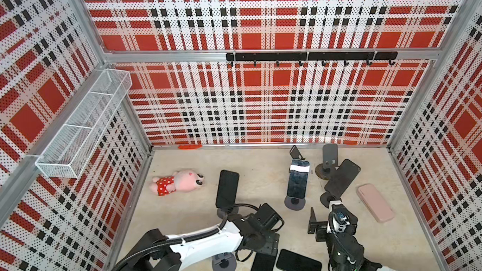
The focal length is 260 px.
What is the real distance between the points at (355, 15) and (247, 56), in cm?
37.4
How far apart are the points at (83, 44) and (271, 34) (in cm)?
61.5
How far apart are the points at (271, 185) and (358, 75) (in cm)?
55.5
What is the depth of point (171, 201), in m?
1.043
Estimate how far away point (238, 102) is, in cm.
110.5
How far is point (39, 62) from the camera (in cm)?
66.6
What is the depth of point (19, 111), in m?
0.606
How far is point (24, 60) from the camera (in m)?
0.623
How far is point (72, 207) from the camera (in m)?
0.779
